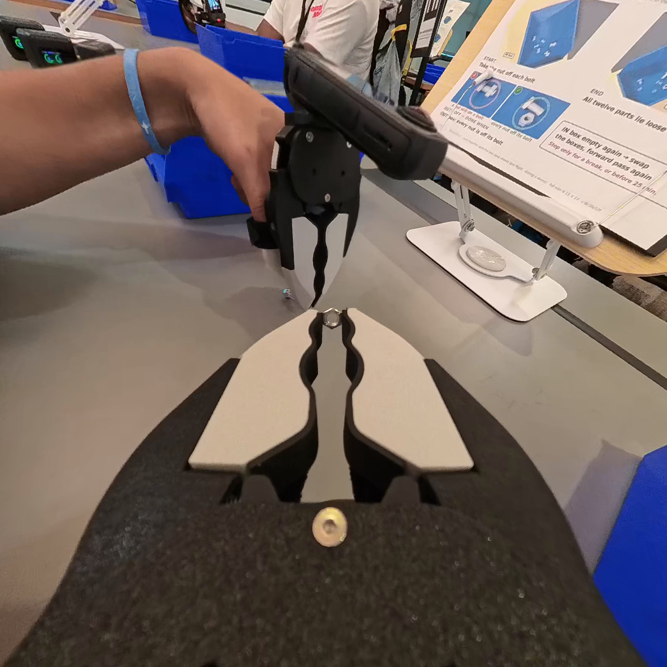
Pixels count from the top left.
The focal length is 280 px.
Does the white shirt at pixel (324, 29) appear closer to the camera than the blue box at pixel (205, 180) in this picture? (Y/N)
N

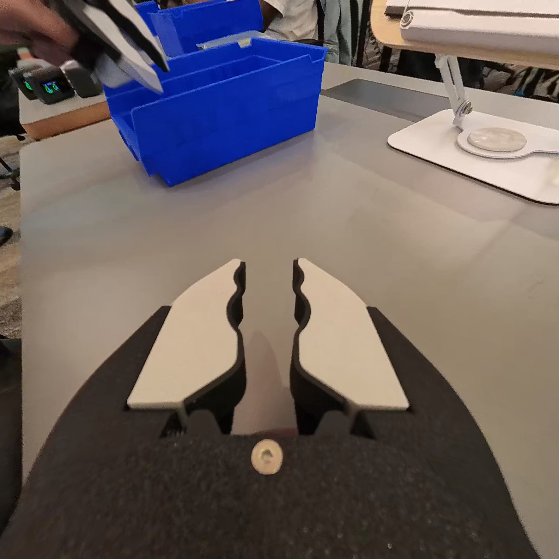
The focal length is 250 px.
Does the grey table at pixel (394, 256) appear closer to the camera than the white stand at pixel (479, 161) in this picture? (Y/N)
Y

